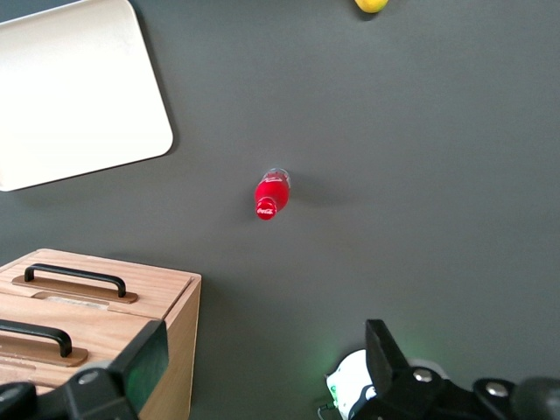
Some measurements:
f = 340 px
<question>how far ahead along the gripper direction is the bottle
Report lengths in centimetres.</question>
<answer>About 35.7 cm</answer>
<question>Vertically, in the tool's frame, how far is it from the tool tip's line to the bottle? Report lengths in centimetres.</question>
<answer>Up: 4.1 cm</answer>
